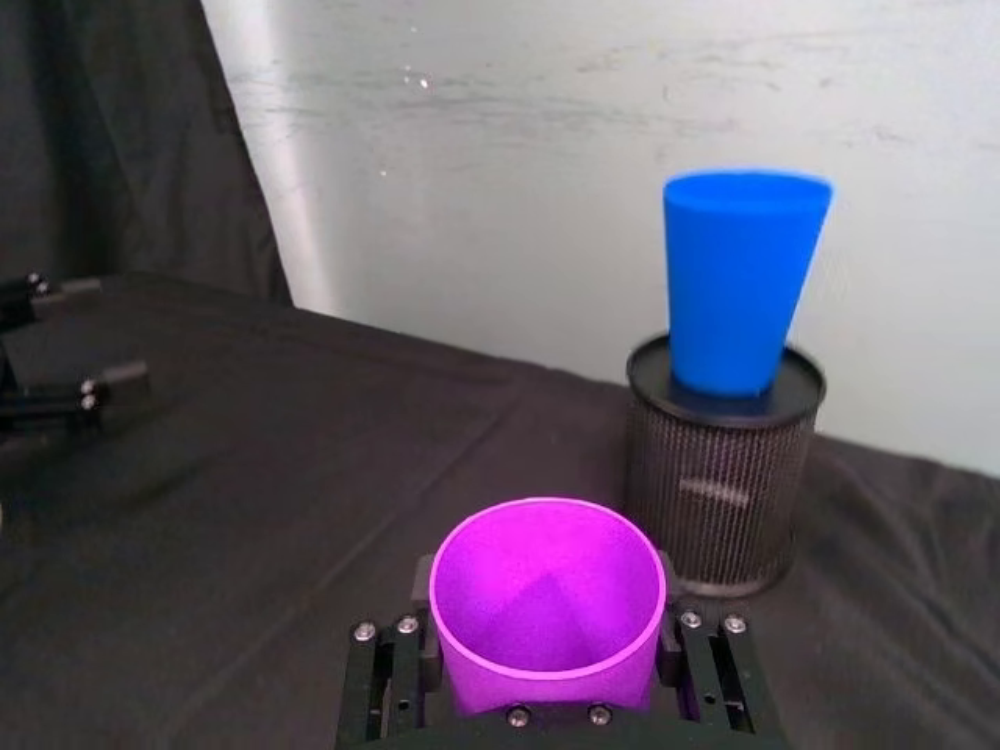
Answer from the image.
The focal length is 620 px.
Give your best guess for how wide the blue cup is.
4.9 cm.

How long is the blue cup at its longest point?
10.0 cm.

